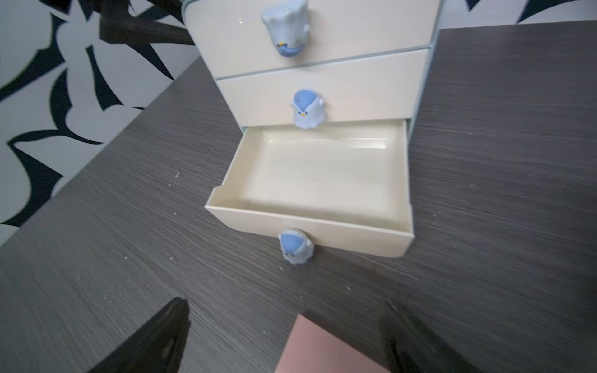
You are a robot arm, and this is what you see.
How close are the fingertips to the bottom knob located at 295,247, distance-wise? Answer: 7.0 centimeters.
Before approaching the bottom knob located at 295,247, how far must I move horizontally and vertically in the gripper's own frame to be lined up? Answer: Right 0.5 centimeters, down 2.5 centimeters.
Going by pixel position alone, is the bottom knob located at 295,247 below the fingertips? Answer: No.
